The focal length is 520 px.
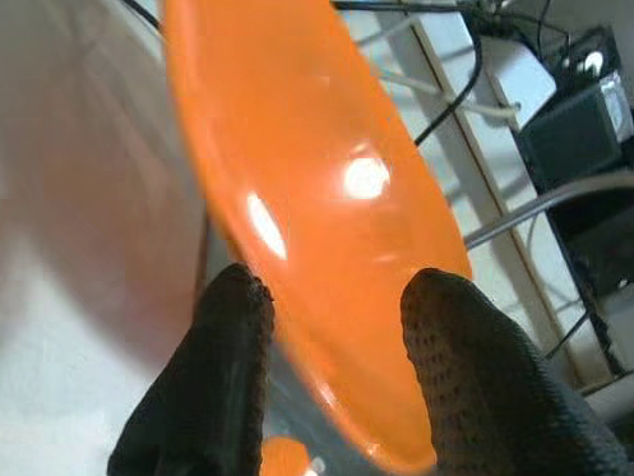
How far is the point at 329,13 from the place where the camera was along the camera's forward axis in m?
0.268

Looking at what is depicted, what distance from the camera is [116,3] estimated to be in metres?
0.384

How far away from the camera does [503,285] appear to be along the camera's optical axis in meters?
0.693

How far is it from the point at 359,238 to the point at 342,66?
94 mm

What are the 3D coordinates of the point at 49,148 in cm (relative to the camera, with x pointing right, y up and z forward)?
(-10.5, 3.5, 19.7)

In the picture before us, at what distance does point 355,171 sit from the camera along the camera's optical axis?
10.42 inches

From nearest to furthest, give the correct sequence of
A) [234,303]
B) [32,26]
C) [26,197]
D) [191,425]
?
[191,425] < [234,303] < [26,197] < [32,26]

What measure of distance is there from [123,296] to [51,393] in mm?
57

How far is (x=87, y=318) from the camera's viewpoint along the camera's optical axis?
162 mm

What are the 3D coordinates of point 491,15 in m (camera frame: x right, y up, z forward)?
(0.178, 0.227, 0.541)

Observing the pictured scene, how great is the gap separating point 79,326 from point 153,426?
0.110 m

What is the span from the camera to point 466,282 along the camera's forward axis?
0.302 feet

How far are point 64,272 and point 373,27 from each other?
1.403 ft

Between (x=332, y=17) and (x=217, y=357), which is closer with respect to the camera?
(x=217, y=357)

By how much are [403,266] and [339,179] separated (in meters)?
0.054

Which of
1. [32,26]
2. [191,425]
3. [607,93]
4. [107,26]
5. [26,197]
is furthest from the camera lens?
[607,93]

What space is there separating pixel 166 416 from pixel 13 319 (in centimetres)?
9.8

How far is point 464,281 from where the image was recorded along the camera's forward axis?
3.64 inches

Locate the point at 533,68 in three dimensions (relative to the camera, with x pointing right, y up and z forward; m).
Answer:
(0.208, 0.163, 0.508)

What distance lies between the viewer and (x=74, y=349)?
5.87 inches

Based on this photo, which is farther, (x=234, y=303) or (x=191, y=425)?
(x=234, y=303)

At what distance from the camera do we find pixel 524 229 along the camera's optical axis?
623mm

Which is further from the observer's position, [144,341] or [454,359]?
[144,341]
